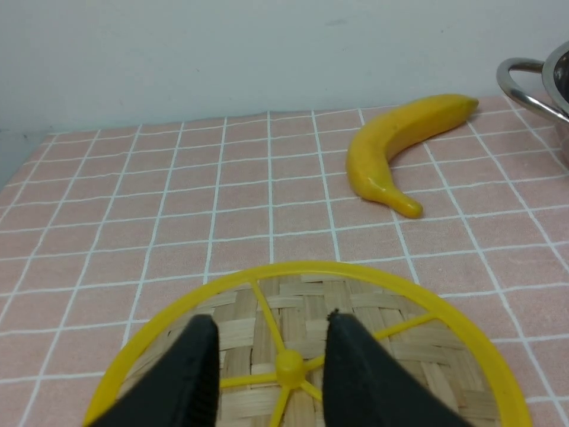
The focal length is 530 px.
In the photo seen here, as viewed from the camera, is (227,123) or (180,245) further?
(227,123)

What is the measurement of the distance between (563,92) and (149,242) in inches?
13.39

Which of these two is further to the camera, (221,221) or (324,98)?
(324,98)

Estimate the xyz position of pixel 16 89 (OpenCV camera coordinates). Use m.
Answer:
(-0.281, -0.130, 0.555)

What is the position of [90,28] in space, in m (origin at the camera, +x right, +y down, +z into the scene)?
(-0.189, -0.180, 0.517)

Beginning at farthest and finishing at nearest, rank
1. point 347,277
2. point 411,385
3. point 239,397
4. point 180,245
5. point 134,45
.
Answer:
point 134,45 > point 180,245 > point 347,277 > point 239,397 > point 411,385

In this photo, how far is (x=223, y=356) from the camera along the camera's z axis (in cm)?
29.2

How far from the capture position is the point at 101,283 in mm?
373

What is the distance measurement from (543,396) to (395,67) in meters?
0.37

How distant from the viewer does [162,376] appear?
0.284 feet

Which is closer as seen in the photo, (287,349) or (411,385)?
(411,385)

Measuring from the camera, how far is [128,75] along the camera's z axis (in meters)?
0.55

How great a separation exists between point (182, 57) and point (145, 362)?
1.130 ft

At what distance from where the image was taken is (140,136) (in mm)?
561

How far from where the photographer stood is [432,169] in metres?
0.46

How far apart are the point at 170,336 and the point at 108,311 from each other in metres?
0.06

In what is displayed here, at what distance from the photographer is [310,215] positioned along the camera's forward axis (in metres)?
0.42

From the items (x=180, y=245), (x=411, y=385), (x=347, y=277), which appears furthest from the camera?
(x=180, y=245)

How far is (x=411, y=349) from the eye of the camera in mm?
282

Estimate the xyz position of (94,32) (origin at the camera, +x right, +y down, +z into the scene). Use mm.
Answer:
(-186, -177, 520)

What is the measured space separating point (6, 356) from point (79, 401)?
6.7 cm

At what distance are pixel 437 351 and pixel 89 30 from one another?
43.8cm

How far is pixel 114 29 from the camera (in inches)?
20.42
